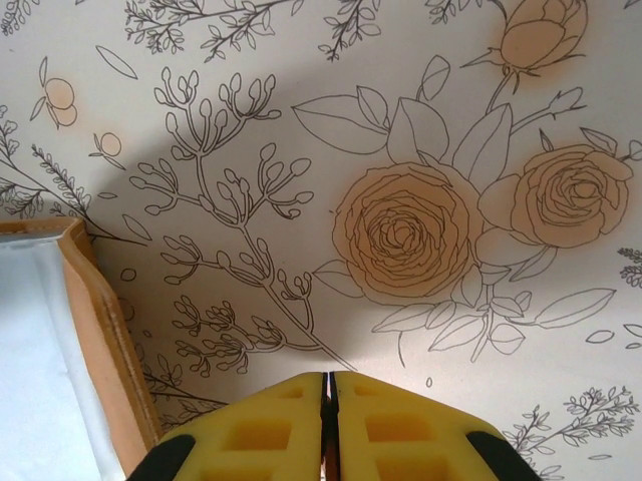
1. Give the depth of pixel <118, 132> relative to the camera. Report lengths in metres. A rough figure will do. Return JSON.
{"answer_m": 0.11}
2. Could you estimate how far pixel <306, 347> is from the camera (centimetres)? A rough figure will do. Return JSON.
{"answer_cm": 12}
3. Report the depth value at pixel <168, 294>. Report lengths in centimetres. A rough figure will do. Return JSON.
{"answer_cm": 13}
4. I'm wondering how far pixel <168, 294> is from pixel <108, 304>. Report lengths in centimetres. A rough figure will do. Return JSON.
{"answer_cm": 2}
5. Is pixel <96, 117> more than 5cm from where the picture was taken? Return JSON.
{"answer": true}
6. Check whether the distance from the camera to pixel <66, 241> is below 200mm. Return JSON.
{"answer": true}
